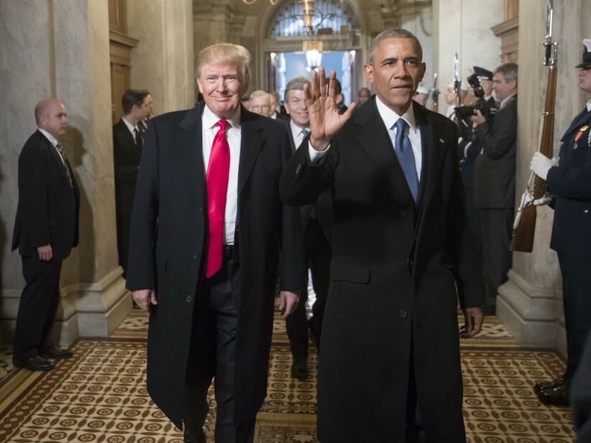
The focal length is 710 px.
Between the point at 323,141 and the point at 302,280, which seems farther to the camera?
the point at 302,280

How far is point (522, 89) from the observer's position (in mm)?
5582

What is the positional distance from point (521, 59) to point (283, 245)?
133 inches

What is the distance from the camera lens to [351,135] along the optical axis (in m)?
2.62

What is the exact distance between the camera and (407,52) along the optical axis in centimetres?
257

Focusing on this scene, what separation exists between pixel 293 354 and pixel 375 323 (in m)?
2.28

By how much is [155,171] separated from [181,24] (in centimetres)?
649

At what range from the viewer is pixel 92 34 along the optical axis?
5.65 meters

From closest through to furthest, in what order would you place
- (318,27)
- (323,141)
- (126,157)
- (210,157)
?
(323,141) < (210,157) < (126,157) < (318,27)

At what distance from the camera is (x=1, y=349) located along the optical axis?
5417 mm

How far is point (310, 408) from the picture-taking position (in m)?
4.27

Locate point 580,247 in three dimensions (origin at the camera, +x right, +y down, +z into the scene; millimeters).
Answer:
(1610, 147, 3965)

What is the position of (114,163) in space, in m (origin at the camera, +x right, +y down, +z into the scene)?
(-1.80, -0.58, 7.06)

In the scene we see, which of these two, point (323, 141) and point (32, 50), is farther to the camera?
point (32, 50)

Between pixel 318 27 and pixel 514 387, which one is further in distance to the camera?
pixel 318 27

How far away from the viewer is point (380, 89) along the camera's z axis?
104 inches

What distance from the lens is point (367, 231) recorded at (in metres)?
2.60

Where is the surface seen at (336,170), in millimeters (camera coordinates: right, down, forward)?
(152, -191, 2629)

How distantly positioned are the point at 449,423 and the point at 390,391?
0.80ft

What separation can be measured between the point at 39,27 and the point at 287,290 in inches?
134

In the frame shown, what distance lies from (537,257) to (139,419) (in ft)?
10.2

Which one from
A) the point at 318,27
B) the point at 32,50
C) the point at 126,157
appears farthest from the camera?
the point at 318,27

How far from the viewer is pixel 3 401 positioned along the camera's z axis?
4.40 metres
